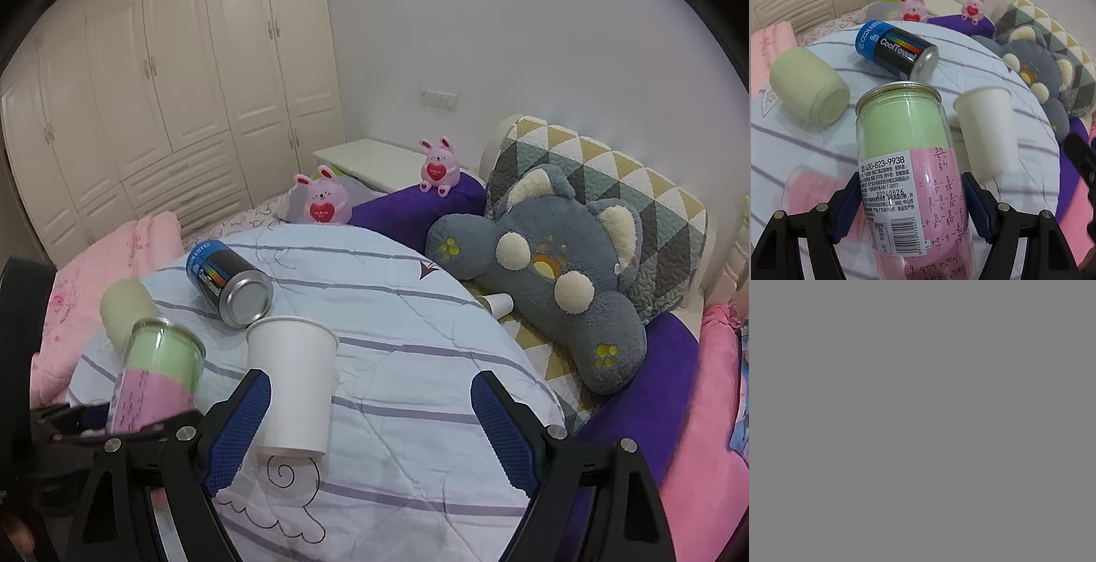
A straight line from the spot at pixel (880, 128) to the striped worktop at pixel (783, 143) would be 173mm long.
The range from the camera to the spot at pixel (945, 198) is 77mm.
Of the spot at pixel (1009, 61) and the spot at pixel (815, 170), nearest the camera position is the spot at pixel (815, 170).
The depth of the striped worktop at pixel (783, 143) is 154mm.
In the real scene, the spot at pixel (855, 17) and the spot at pixel (873, 128) are separated by 1397mm, point to point.
The spot at pixel (880, 128) appears at a camera distance of 87mm.
When the spot at pixel (956, 249) and the spot at pixel (855, 17) are compared by distance to the camera, the closer is the spot at pixel (956, 249).
